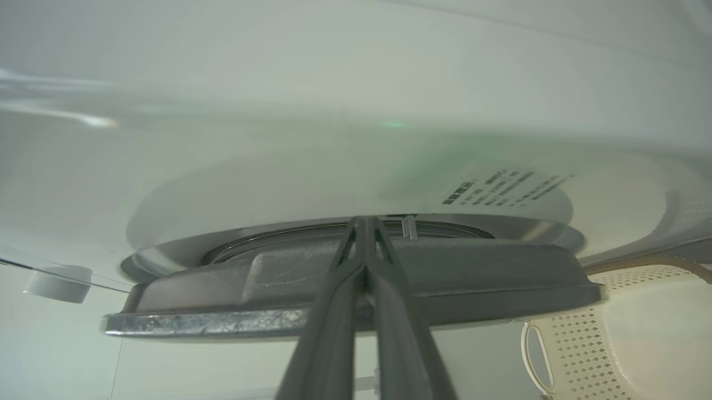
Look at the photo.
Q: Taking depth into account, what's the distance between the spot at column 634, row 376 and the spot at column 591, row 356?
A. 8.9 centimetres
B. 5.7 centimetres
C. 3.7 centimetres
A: B.
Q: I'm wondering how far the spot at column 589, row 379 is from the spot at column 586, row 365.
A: 2.0 centimetres
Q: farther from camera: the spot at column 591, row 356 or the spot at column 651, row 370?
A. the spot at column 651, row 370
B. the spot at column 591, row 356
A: B.
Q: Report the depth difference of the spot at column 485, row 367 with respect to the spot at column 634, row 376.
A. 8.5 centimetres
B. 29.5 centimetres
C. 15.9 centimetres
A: B.
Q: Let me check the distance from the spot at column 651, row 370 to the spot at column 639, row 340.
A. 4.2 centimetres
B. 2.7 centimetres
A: A.
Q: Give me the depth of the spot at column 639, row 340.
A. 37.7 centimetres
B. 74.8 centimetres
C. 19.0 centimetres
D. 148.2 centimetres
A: A.
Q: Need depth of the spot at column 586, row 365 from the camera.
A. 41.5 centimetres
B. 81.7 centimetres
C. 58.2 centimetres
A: A.
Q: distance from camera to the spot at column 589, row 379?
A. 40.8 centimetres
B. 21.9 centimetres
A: A.
